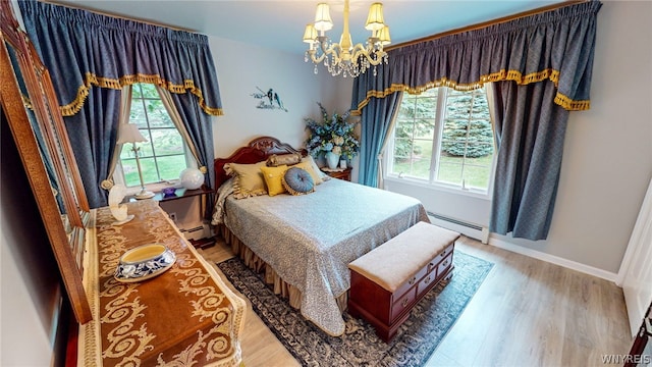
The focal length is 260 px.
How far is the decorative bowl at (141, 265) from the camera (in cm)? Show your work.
Edges: (113, 276), (175, 254)
Physical size ~ 27.1 cm
Size in the image = sqrt((175 - 113)**2 + (276 - 254)**2) = 66 px
Distance from the camera = focal length * physical size / size in the image = 260 * 27.1 / 66 = 106.8 cm
